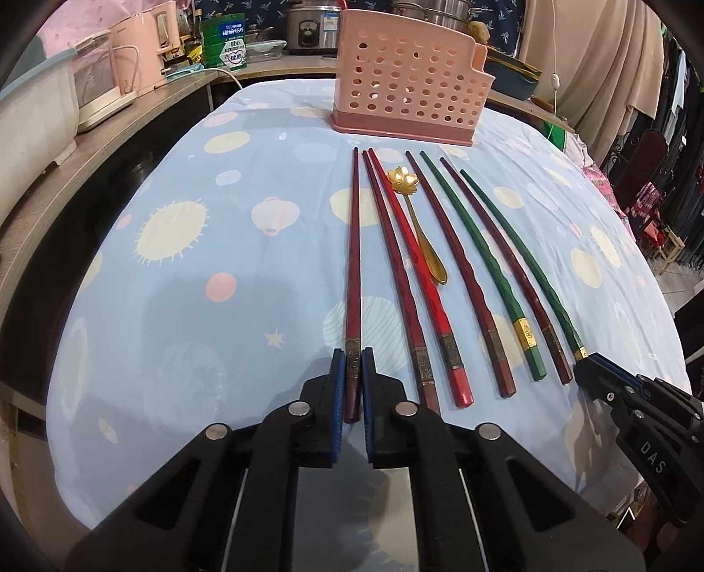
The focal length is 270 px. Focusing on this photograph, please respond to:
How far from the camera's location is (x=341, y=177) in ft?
0.70

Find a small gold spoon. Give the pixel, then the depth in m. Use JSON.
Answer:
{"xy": [418, 229], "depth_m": 0.186}

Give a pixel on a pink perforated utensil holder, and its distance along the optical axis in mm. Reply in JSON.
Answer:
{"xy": [409, 84], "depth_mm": 223}

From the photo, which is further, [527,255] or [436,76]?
[436,76]

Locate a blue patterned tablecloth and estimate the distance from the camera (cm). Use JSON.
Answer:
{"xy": [185, 273], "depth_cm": 14.6}

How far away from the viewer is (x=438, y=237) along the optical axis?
7.20 inches

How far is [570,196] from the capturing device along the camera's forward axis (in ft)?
0.87

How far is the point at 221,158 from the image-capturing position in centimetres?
22.2

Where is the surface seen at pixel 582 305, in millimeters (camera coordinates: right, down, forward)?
(187, 16, 161)

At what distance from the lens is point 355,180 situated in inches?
8.29

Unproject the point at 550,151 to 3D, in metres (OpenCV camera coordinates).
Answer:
(0.388, -0.262, 0.376)

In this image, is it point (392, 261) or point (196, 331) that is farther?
point (392, 261)

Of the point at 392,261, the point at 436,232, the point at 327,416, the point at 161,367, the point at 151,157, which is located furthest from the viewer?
the point at 151,157

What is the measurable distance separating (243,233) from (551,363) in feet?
0.71

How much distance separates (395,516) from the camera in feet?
0.28

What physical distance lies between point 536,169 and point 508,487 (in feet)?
1.29

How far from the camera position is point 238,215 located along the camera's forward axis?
0.579 ft

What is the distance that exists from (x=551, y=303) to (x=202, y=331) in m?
0.23

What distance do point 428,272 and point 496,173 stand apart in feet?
0.63

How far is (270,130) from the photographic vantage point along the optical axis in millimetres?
258
